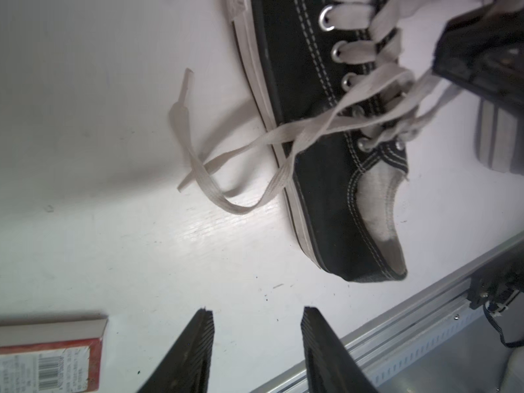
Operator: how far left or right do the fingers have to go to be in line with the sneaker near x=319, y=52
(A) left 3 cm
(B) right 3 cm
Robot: (B)
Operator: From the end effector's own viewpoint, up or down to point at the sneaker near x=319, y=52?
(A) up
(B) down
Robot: (A)
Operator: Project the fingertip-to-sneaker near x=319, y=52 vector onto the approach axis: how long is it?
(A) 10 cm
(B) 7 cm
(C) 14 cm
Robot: (B)
